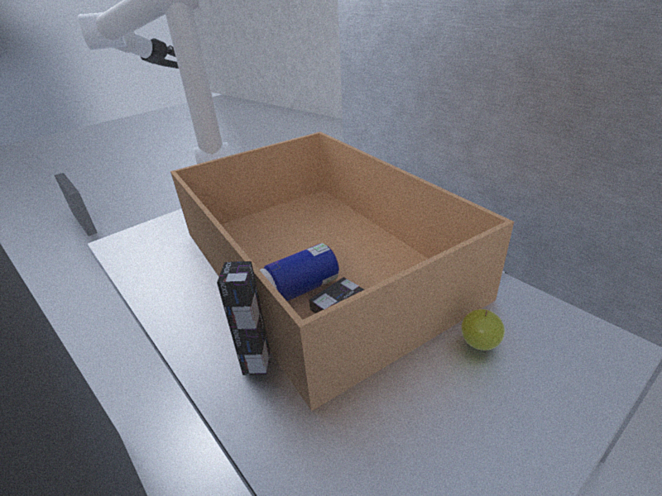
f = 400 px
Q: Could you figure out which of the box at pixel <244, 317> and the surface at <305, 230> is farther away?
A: The surface at <305, 230>.
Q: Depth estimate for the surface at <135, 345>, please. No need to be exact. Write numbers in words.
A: Sixty-four inches.
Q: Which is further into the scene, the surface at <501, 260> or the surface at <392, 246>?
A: The surface at <392, 246>.
